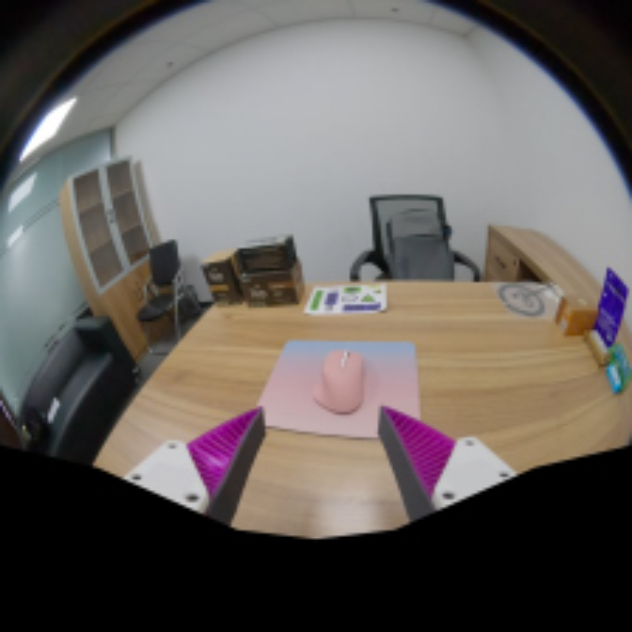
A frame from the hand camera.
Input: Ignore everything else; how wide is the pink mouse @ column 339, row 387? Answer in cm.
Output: Probably around 6.6 centimeters.
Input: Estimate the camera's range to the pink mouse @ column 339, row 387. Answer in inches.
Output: 14.3 inches.
